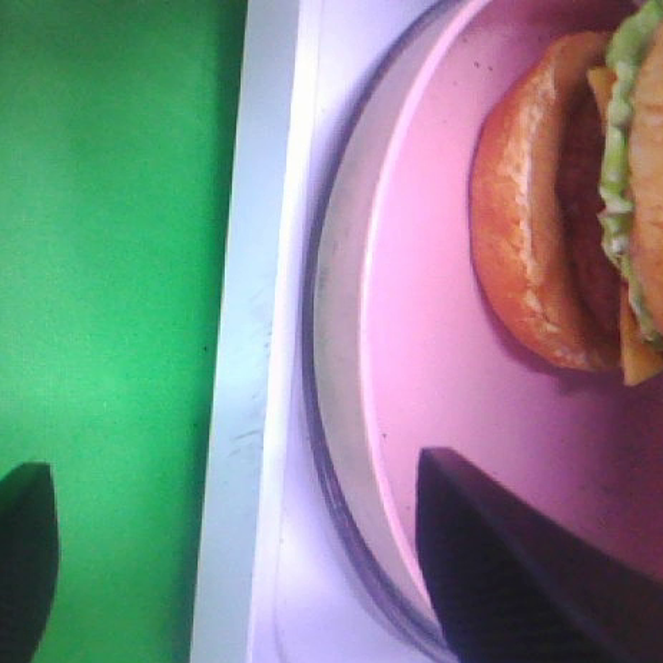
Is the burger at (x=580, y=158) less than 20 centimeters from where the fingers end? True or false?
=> true
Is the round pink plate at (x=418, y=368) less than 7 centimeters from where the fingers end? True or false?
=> false
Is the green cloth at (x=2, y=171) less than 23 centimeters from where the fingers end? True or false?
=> true
